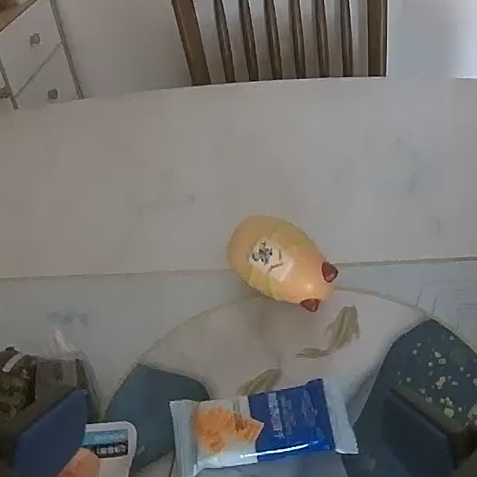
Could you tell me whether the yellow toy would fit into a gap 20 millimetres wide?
No.

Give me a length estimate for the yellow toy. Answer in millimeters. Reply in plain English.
The object referred to as the yellow toy is roughly 73 millimetres long.

